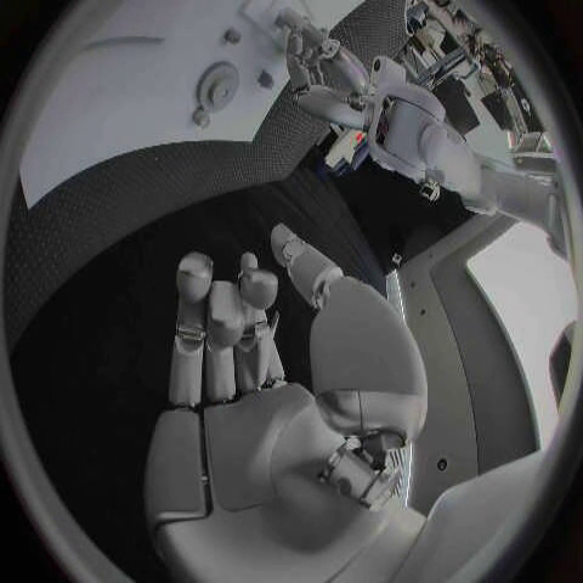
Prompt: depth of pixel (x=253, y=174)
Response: 0.45 meters from the camera.

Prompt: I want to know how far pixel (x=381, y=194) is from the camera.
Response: The camera is 2.16 meters from pixel (x=381, y=194).

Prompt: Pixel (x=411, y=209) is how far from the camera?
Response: The depth is 2.08 meters.

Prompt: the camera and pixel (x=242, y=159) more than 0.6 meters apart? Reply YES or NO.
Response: NO.

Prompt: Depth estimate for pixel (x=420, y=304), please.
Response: 1.94 meters, roughly.

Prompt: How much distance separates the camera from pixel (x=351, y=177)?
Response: Depth: 2.21 meters.

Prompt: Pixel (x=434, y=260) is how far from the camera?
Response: Estimated at 2.00 meters.

